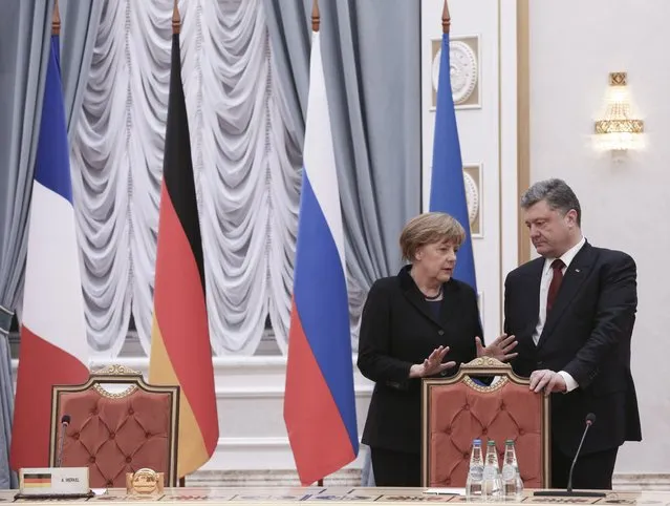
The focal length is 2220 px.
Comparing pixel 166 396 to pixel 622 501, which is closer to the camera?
pixel 622 501

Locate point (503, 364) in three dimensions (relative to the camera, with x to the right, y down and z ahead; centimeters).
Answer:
(62, 41, 821)

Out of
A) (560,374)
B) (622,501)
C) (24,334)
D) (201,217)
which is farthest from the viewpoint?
(201,217)

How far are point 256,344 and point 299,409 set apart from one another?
2.65 meters

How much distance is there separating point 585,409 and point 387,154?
14.2ft

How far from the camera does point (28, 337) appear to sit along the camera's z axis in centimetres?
1085

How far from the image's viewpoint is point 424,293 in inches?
342

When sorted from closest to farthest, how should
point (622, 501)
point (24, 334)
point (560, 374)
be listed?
point (622, 501) < point (560, 374) < point (24, 334)

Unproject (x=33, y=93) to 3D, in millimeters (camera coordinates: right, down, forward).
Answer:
(-1702, -895, 12517)

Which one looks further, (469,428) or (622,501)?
(469,428)

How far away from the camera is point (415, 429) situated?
8.43m

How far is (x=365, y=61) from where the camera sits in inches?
488

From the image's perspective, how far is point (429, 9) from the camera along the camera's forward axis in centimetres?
1231

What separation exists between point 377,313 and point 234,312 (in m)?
4.36

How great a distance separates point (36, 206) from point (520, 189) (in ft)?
9.10

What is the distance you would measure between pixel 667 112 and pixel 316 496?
5.85m

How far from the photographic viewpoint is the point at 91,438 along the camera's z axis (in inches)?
325

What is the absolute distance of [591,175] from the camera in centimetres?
1219

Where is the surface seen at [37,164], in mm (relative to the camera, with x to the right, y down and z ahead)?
(-1482, -441, 11053)

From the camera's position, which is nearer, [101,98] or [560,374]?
[560,374]

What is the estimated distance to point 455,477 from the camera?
314 inches

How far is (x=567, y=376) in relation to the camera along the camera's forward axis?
7.96 metres

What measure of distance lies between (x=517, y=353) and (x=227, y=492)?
207 cm
